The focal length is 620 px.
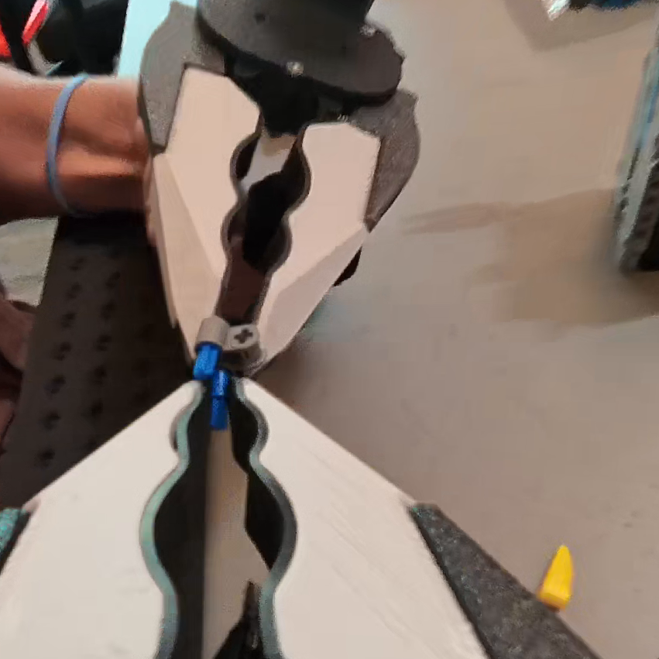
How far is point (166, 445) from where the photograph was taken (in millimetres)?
103

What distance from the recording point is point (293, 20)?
23.4 centimetres

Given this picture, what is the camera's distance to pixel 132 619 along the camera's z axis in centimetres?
6.8

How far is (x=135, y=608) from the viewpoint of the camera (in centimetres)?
7.0

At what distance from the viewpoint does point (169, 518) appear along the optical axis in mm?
93

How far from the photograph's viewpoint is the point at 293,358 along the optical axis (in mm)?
308

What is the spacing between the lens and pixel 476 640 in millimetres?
72
